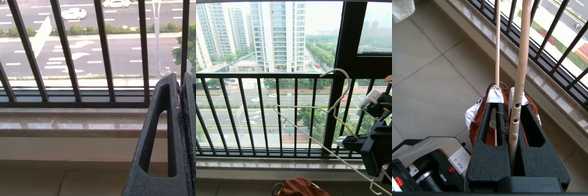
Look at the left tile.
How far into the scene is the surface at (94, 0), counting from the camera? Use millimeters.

That's 914 millimeters.

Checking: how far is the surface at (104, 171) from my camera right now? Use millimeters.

Its depth is about 1324 millimeters.

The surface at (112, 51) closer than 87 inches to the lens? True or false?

true

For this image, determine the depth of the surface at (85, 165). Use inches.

51.5 inches.

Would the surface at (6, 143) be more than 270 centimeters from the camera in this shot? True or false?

false

